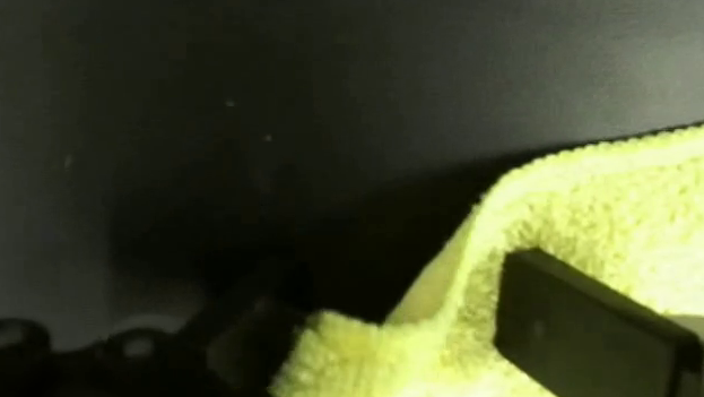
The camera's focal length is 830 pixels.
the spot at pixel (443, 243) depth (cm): 16
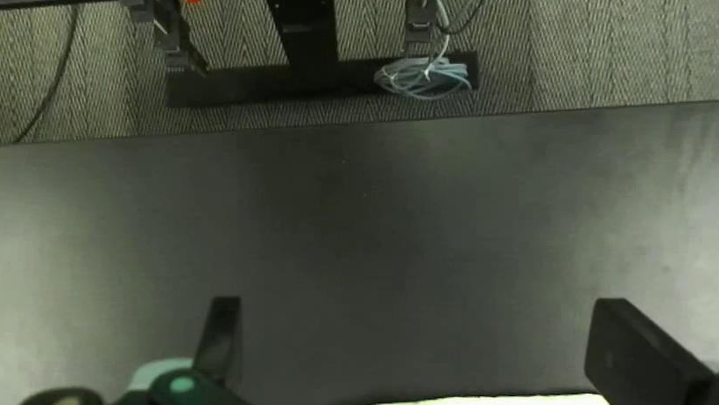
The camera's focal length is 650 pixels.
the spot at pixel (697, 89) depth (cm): 129
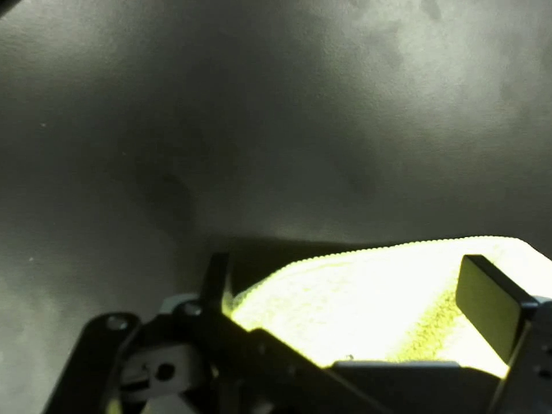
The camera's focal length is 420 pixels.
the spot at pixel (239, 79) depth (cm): 16
